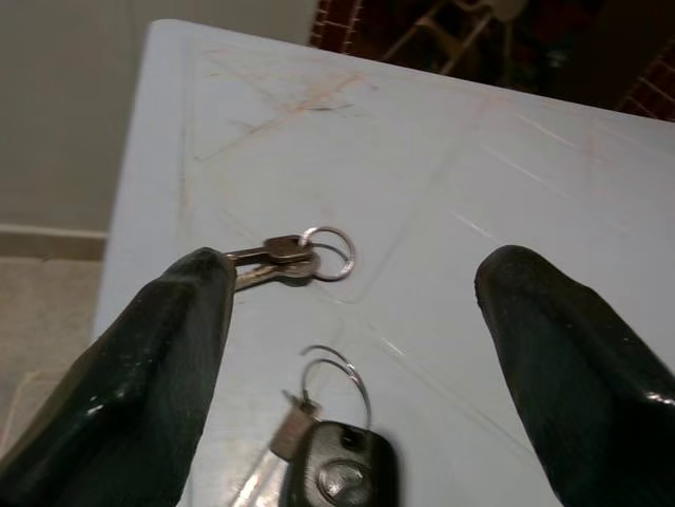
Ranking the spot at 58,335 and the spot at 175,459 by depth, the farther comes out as the spot at 58,335.
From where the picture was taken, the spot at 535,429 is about 7.8 cm away.
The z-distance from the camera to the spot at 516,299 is 8.3 cm.
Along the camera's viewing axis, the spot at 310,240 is 20.4 cm out.
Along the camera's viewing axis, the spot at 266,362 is 15.8 cm out.
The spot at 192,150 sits 23.6 cm from the camera.
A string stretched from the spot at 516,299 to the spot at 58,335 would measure 99.2 cm.
